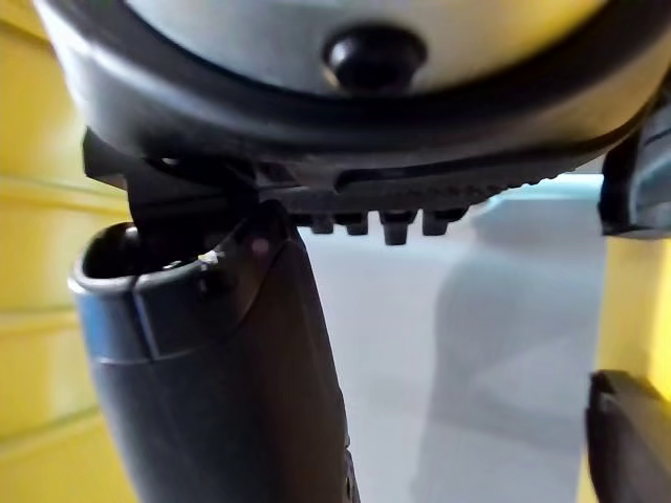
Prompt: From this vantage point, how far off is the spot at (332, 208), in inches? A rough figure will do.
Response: Looks like 3 inches.

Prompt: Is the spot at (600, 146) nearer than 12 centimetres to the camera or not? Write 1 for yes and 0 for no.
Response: 1

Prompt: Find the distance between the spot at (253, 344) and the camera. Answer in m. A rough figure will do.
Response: Roughly 0.06 metres from the viewpoint.

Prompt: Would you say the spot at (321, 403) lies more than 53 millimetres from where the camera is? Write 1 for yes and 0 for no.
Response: 1

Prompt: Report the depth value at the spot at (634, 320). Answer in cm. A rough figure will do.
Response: Looks like 10 centimetres.

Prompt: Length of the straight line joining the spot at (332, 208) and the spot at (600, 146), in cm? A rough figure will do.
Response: About 6 centimetres apart.

